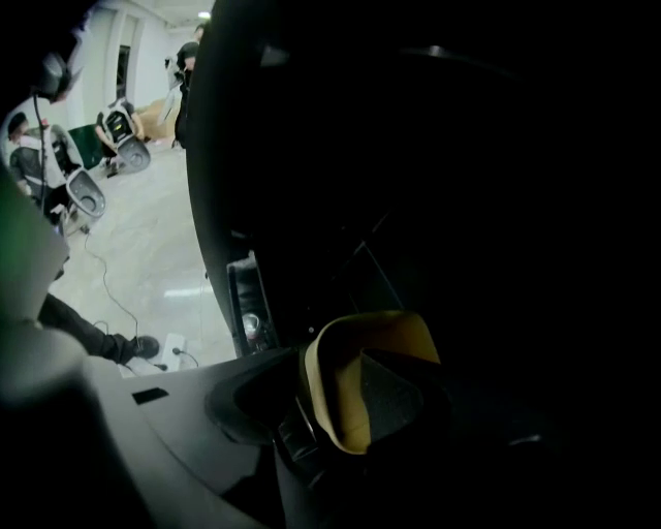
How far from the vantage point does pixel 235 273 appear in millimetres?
263

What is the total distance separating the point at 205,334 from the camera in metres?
0.66

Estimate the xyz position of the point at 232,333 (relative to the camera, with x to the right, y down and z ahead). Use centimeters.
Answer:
(-47.9, 31.8, 68.4)

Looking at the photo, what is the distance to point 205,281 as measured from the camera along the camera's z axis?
78.5 cm

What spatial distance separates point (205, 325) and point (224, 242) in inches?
29.86

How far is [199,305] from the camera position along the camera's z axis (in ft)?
2.33

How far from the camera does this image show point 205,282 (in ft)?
2.56

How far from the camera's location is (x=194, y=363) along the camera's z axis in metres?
0.56

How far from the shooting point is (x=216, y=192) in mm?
150

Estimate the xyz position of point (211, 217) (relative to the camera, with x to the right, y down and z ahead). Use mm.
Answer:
(-154, -69, 172)

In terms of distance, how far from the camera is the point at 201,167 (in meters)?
0.12

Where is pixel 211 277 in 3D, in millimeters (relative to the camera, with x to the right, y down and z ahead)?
(-232, 15, 268)

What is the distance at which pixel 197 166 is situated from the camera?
0.12 metres

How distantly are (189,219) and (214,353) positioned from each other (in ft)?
3.19
